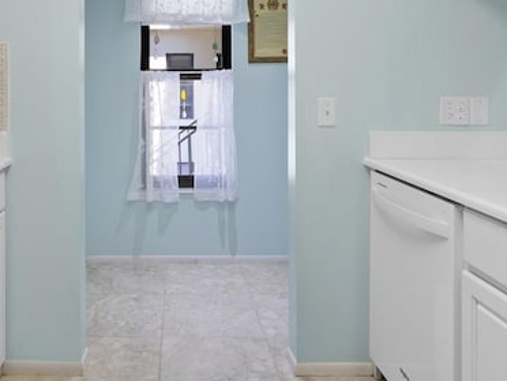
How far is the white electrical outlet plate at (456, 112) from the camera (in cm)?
217.8
